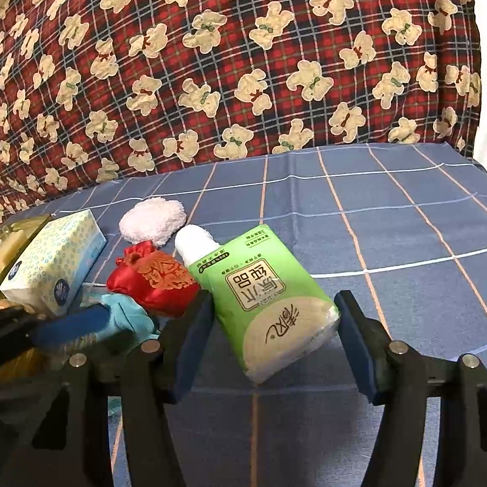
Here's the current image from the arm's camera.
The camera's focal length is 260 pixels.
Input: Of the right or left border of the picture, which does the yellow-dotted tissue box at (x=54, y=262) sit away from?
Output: right
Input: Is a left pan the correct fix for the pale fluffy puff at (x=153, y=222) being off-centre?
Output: yes
